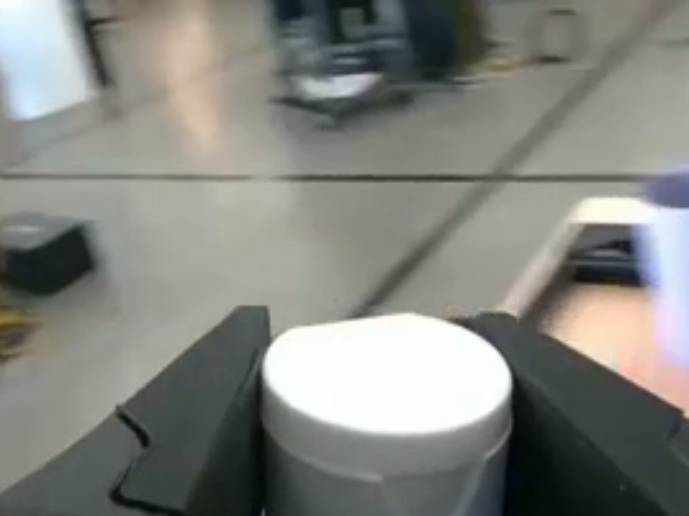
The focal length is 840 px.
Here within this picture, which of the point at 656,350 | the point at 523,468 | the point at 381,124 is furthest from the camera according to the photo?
the point at 381,124

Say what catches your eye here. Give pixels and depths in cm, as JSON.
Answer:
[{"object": "white-capped bottle", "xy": [384, 437], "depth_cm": 7.8}]

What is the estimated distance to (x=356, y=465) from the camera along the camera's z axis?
7.9 cm

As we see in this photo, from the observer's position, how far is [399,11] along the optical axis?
14.372 ft

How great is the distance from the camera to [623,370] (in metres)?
0.631

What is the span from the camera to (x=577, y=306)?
72.4 cm

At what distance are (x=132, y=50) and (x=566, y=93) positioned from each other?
3653 millimetres

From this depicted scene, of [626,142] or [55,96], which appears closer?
[626,142]

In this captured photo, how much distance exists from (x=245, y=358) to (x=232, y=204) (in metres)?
3.538

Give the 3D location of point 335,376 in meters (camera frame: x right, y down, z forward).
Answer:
(-0.001, 0.012, 0.086)

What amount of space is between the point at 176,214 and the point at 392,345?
142.90 inches

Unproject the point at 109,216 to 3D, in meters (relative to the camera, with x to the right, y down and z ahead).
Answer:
(-1.089, -0.192, 3.781)

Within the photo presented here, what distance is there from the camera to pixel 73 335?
9.191ft

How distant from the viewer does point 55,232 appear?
317.8cm

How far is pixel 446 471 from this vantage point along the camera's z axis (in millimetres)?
80

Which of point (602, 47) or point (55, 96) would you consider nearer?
point (602, 47)

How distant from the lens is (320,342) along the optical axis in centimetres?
9.2

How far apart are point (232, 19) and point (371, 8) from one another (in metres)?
2.107
